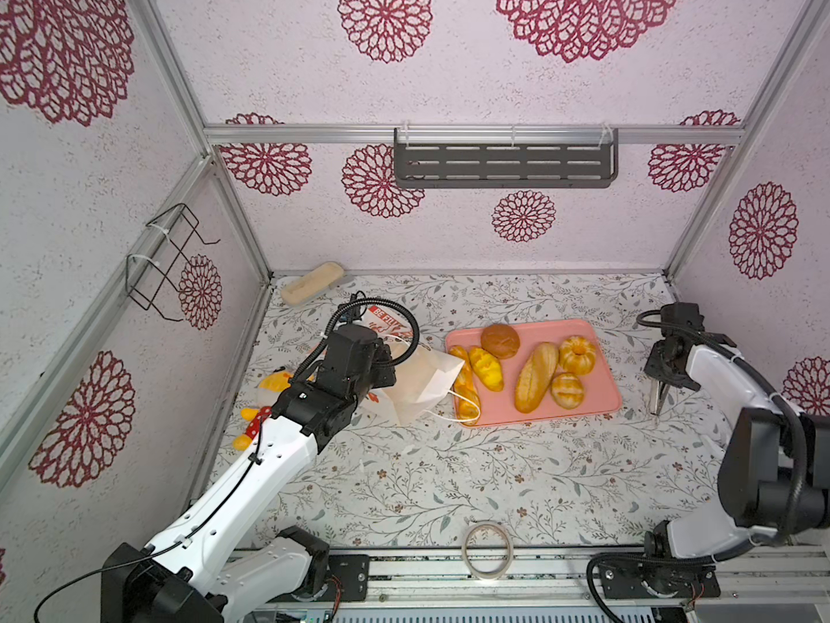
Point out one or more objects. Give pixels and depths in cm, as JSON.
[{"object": "clear tape roll", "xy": [509, 539], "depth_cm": 78.0}]
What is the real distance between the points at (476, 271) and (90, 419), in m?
0.919
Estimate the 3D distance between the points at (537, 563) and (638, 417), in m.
0.384
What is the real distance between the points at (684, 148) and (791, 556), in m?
0.862
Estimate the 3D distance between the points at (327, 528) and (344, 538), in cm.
3.8
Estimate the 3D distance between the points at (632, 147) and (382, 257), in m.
0.705
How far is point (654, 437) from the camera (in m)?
0.927
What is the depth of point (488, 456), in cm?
90.2
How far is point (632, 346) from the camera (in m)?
1.086
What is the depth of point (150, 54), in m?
0.801
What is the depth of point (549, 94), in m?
0.901
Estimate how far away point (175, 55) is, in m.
0.831
